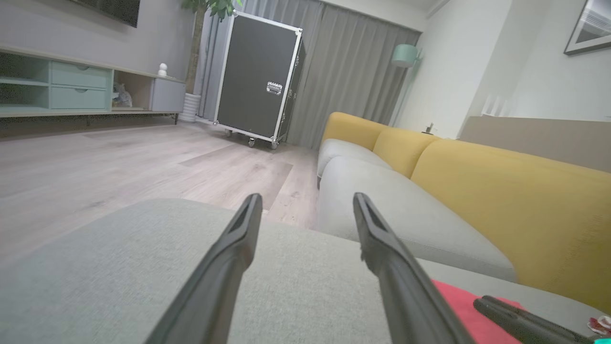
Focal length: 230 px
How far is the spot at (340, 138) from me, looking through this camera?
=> 9.3 ft.
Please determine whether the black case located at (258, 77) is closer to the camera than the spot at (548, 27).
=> Nope.
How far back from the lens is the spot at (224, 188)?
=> 4.7 ft.
